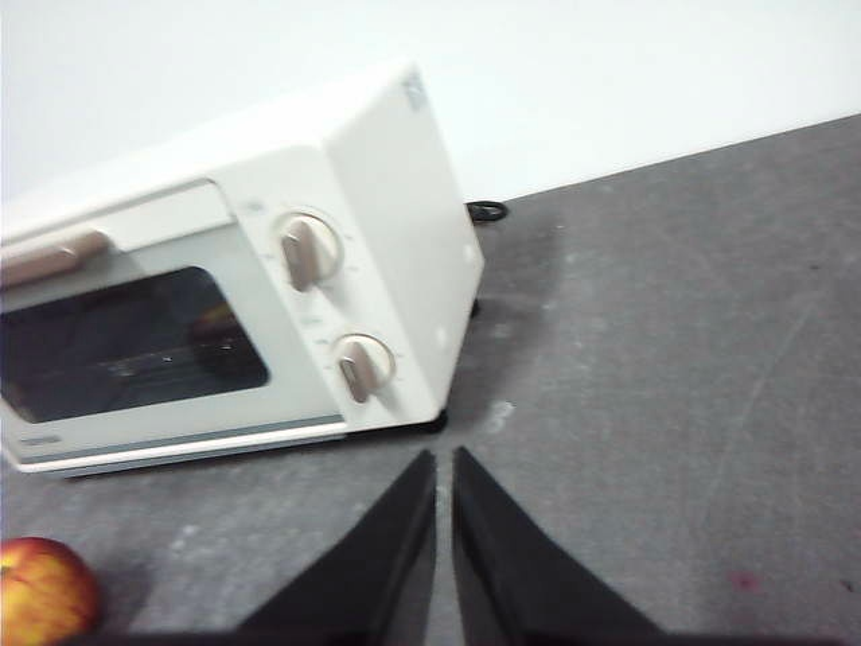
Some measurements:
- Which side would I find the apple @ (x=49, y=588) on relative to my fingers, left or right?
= left
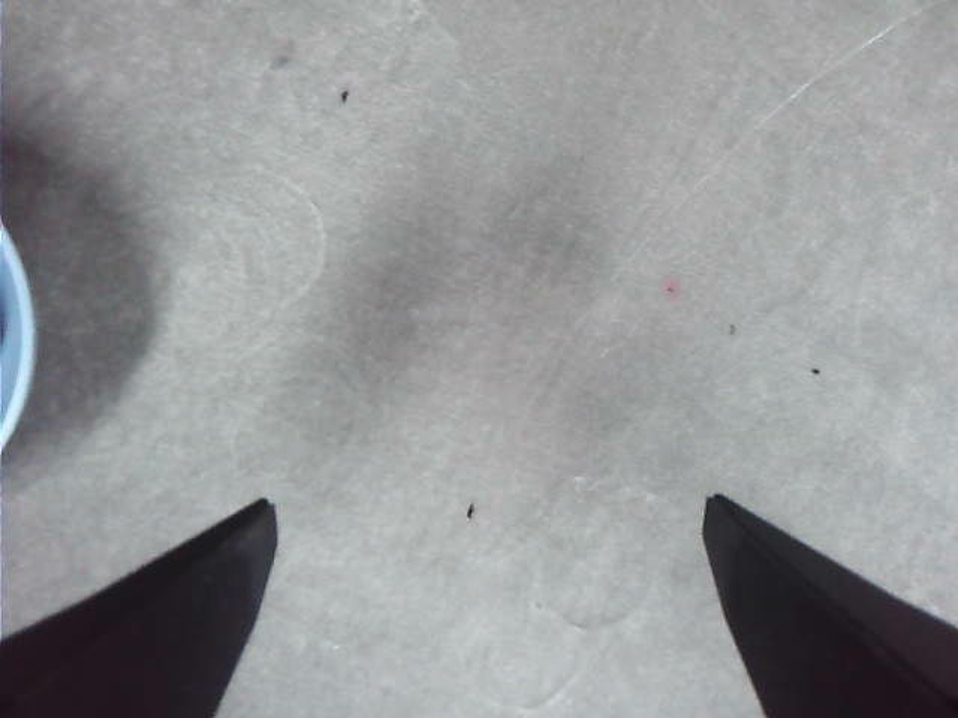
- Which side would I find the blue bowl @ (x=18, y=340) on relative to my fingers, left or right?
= left
